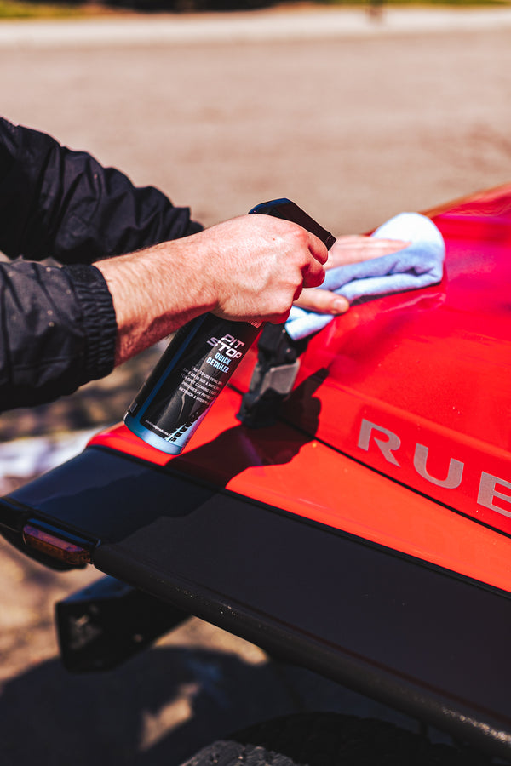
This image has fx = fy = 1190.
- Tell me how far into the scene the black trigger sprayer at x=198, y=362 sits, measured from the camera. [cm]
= 103.9
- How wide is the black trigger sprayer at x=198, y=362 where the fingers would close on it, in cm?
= 6.0
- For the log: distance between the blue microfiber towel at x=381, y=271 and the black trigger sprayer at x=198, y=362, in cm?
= 26.4
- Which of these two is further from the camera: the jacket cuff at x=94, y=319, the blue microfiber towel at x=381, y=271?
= blue microfiber towel
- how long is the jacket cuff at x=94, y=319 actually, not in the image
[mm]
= 89
